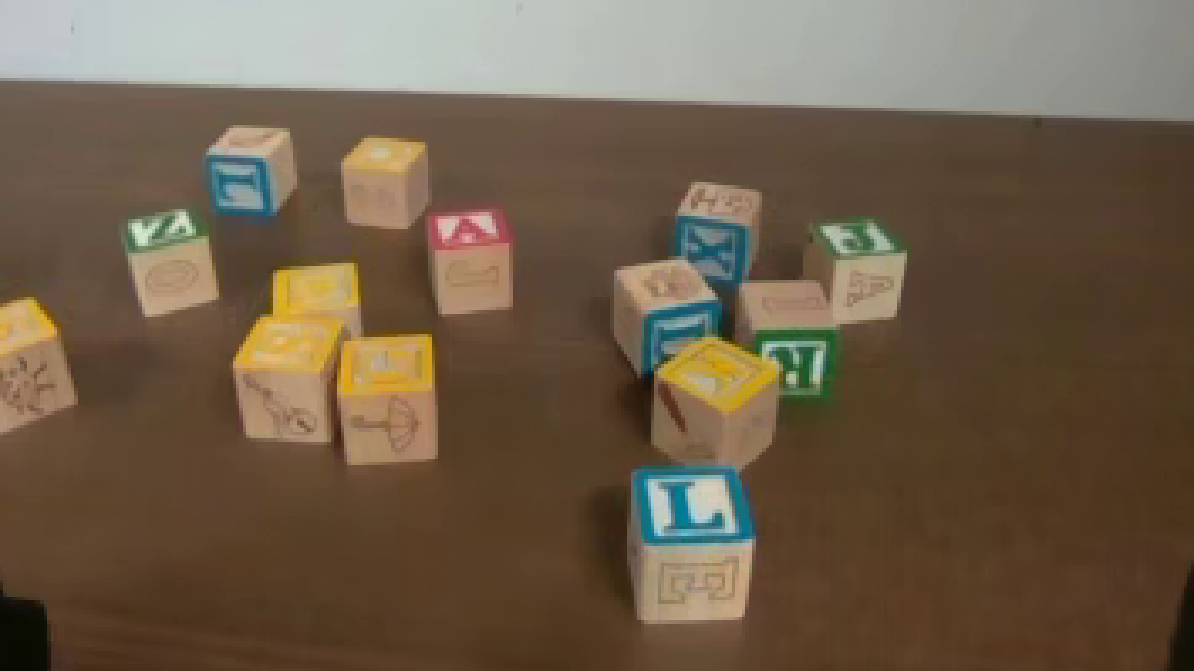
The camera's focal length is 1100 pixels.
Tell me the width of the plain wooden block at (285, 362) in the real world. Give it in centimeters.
3.3 cm
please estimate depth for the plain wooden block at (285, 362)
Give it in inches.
14.3 in
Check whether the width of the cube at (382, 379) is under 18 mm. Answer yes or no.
no
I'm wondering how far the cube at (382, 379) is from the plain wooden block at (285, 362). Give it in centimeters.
3.5 cm
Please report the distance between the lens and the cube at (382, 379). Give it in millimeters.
355 mm
